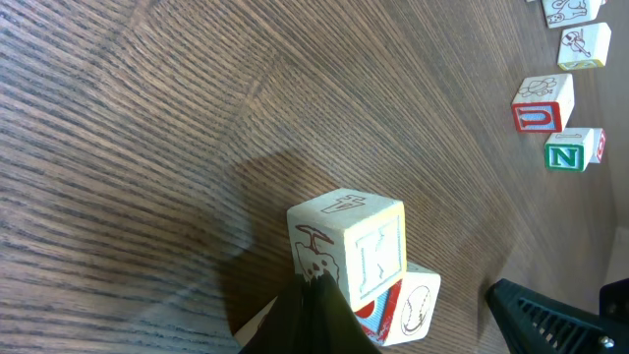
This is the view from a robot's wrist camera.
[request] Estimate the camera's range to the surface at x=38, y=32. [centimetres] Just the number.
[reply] 7
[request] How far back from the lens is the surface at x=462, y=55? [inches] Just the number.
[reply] 7
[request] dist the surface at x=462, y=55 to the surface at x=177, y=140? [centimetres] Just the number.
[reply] 17
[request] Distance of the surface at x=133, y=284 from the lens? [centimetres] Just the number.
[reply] 9
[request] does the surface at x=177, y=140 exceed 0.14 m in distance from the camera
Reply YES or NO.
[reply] NO.
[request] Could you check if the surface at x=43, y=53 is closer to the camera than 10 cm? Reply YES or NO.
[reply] YES.
